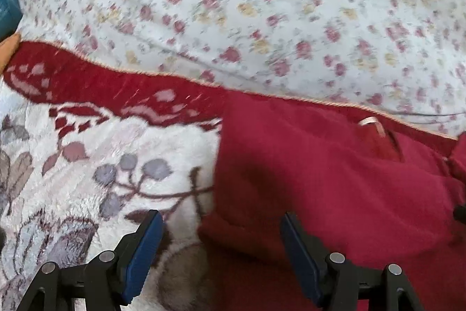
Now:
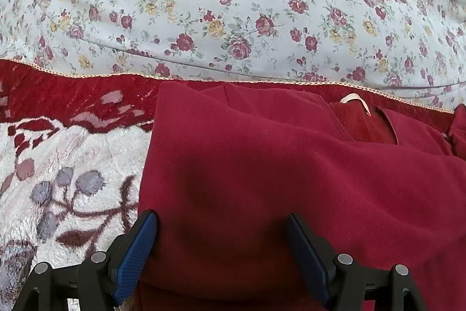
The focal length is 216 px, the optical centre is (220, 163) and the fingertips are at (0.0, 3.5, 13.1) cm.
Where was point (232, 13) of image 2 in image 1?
[277, 35]
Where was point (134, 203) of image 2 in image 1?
[203, 189]
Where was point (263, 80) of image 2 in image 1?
[295, 97]
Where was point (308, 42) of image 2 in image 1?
[337, 68]
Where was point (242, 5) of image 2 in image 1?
[285, 28]
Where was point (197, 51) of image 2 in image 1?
[242, 64]
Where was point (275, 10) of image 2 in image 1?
[313, 37]
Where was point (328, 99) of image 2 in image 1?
[350, 120]
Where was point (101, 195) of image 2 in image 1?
[170, 181]
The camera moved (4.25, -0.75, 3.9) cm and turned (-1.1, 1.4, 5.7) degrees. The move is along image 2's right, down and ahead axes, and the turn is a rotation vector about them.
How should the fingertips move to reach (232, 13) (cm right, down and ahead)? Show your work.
Match in image 1: (277, 35)
Lens distortion: too large to triangulate
Depth: about 23.4 cm
Right of the camera: about 1.6 cm
Down from the camera: about -19.7 cm
Offset = (right, down, depth) - fingertips = (1.6, -19.7, 23.4) - (0.0, 3.5, 13.1) = (1.6, -23.2, 10.3) cm
If I closed now, would that point be between the fingertips? no
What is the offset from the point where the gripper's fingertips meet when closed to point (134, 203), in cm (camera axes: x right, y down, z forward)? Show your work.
Match in image 1: (203, 189)
Lens distortion: too large to triangulate
Depth: about 13.7 cm
Right of the camera: about -5.9 cm
Down from the camera: about 2.7 cm
Offset = (right, down, depth) - fingertips = (-5.9, 2.7, 13.7) - (0.0, 3.5, 13.1) = (-5.9, -0.8, 0.6) cm
If I closed now, would that point be between the fingertips? no
